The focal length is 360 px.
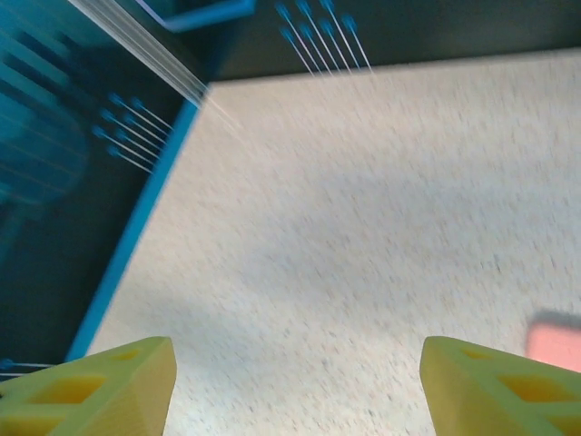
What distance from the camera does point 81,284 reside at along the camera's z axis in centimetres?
70.1

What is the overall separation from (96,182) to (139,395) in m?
0.719

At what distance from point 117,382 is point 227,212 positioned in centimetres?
53.7

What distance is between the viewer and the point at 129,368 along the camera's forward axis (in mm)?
73

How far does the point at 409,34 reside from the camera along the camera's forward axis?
1.522 feet

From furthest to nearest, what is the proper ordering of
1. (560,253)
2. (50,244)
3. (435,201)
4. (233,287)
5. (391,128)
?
(50,244) → (233,287) → (391,128) → (435,201) → (560,253)

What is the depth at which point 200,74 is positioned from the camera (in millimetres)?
762

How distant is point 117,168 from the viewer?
719mm

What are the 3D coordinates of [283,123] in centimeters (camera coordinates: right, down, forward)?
(-1.4, -16.7, 60.4)

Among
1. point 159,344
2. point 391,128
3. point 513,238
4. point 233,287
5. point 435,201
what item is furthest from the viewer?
point 233,287

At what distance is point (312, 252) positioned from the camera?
0.481 m

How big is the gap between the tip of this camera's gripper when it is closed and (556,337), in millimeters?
310

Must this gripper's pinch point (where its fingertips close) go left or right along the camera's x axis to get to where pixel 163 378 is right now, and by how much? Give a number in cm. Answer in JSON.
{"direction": "left", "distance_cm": 3.3}

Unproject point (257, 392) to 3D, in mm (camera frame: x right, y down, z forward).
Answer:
(-43, 216, 446)

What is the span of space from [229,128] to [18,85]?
0.344 meters

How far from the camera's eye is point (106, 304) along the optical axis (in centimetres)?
68.8

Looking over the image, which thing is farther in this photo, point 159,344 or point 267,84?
point 267,84

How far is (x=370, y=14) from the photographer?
458 mm

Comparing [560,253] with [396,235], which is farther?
[396,235]

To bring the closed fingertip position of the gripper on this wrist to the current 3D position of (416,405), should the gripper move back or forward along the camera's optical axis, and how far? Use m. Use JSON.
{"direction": "forward", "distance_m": 0.258}

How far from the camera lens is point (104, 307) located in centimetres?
68.7

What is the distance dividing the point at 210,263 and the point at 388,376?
32.1 centimetres

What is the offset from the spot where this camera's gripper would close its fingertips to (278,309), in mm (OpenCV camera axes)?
(-19, 82, 382)

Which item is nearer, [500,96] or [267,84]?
[500,96]

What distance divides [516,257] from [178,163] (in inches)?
23.93

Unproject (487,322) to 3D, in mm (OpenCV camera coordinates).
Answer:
(193, 99, 346)

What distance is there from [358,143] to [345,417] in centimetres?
34.8
